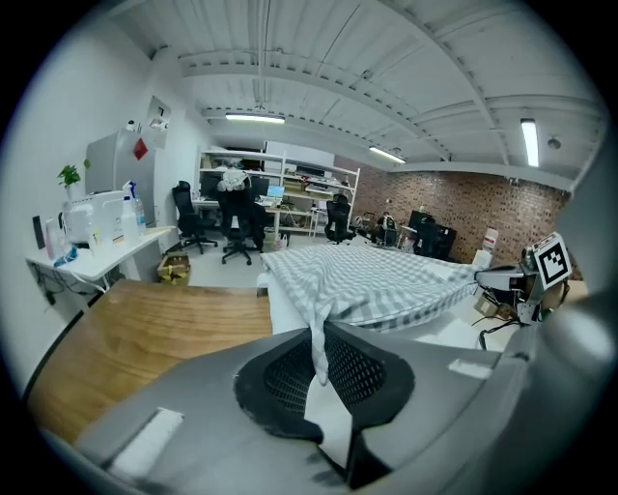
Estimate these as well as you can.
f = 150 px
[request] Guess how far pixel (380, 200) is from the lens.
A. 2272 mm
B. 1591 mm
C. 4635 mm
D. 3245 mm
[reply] C. 4635 mm
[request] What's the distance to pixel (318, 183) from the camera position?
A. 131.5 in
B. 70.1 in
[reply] A. 131.5 in
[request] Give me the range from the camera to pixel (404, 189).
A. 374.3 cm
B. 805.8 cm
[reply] A. 374.3 cm
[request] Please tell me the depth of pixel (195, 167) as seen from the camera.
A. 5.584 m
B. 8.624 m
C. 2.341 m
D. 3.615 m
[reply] C. 2.341 m
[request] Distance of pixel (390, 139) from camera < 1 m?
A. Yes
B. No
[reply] B. No
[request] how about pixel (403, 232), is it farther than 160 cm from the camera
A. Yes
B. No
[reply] A. Yes
